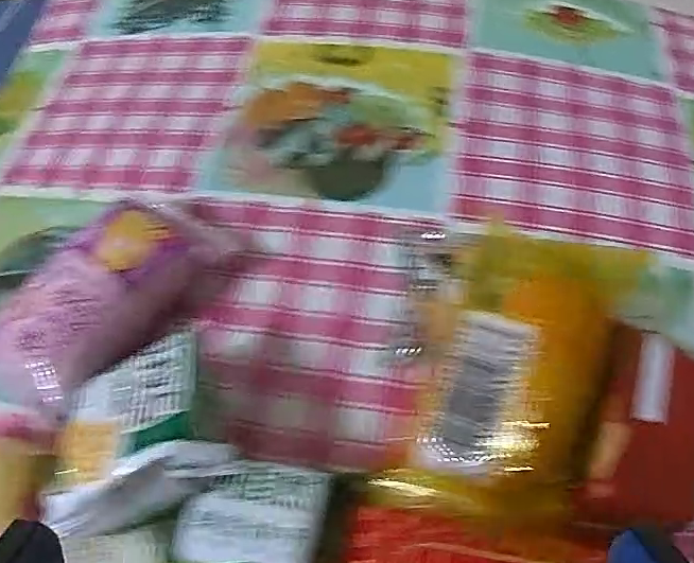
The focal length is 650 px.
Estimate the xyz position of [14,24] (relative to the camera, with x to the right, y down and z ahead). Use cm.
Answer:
(-26.6, -21.4, 45.2)

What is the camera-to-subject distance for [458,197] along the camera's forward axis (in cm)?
29.5

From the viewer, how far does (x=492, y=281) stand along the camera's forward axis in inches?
7.99

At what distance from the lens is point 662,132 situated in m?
0.312

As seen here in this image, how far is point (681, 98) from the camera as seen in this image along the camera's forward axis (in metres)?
0.328

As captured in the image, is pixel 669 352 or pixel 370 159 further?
pixel 370 159

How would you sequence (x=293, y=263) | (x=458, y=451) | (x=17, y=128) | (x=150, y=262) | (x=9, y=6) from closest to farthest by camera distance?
(x=458, y=451), (x=150, y=262), (x=293, y=263), (x=17, y=128), (x=9, y=6)

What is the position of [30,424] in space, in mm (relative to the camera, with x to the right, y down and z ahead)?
(-129, 56, 239)

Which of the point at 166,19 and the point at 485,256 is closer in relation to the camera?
the point at 485,256

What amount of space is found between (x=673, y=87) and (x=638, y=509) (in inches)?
10.10

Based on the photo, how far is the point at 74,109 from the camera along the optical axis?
0.353 meters

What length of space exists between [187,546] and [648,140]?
0.287 metres

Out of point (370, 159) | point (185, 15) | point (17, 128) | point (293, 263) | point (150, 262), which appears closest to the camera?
point (150, 262)

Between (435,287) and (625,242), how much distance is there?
100 millimetres

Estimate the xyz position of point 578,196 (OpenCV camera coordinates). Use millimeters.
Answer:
(108, -41, 291)

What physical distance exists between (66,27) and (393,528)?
384 mm

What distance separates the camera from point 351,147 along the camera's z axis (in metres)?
0.316

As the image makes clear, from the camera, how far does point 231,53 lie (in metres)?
0.364

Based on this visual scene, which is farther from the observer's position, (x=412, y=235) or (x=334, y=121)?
(x=334, y=121)

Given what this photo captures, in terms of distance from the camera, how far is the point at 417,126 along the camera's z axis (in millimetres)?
321

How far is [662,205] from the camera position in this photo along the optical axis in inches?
11.27

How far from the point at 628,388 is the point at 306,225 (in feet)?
0.512

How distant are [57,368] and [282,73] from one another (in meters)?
0.207
